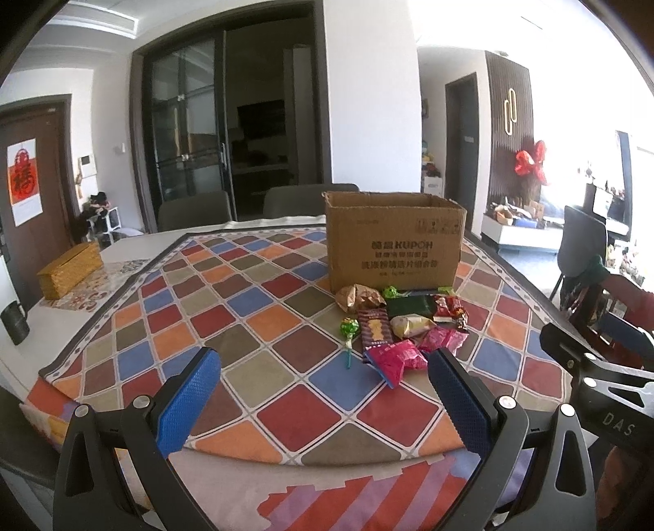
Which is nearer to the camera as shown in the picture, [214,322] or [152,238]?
[214,322]

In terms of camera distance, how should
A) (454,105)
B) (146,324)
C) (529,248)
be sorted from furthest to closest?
(454,105) > (529,248) > (146,324)

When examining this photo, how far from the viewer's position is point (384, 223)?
36.1 centimetres

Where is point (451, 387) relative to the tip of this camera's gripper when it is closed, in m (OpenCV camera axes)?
(0.049, 0.007, -0.049)

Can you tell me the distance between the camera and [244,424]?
0.219 metres

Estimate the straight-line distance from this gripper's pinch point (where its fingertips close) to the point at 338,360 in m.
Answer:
0.184

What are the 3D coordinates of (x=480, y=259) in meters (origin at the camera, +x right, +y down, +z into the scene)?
(0.381, -0.045, 0.530)

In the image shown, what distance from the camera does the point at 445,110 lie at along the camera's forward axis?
8.954 feet

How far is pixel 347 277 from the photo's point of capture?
0.407m

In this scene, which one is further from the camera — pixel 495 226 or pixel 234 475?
pixel 495 226

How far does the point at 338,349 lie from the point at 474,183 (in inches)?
127.12

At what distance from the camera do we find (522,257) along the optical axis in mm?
2150

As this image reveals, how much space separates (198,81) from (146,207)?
3.556ft

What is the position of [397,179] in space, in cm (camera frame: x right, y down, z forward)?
(48.0, -65.1, 151.9)

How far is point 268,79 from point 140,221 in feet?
8.708

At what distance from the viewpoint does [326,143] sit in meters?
1.411

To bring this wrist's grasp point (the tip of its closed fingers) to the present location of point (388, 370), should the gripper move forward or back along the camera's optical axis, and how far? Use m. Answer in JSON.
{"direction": "forward", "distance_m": 0.123}

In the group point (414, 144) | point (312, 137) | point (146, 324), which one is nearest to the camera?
point (146, 324)

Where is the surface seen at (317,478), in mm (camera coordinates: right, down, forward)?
(-6, 175, 168)

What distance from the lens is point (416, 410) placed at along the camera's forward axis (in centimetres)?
22.4

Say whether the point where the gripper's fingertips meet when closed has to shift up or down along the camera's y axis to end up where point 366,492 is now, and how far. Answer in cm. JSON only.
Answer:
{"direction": "down", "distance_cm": 14.7}

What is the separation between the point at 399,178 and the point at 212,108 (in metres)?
1.422

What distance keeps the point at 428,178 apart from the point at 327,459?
12.687 feet

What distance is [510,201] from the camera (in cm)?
210.3

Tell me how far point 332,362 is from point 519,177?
3021mm

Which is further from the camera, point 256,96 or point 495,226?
point 256,96

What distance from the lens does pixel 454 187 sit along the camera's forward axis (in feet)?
10.543
